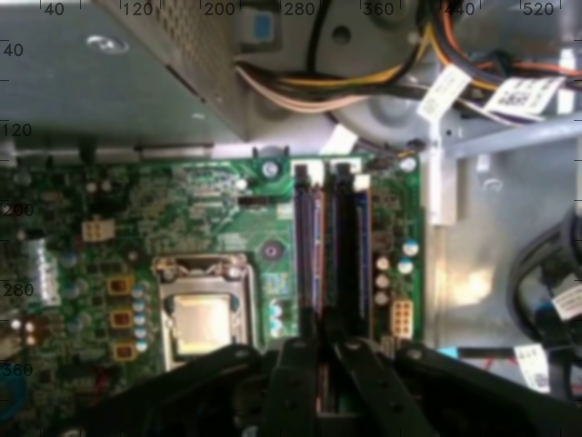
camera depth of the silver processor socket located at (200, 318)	7.6 inches.
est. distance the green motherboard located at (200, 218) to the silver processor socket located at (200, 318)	2.1 inches.
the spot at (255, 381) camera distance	4.3 inches.
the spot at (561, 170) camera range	8.1 inches.
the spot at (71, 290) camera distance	7.4 inches.
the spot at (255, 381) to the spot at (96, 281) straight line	5.1 inches.
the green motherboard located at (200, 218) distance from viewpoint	7.6 inches.
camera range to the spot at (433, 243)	8.1 inches.
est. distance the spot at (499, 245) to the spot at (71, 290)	9.5 inches.
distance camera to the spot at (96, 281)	7.7 inches.
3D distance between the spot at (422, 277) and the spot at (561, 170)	4.0 inches.
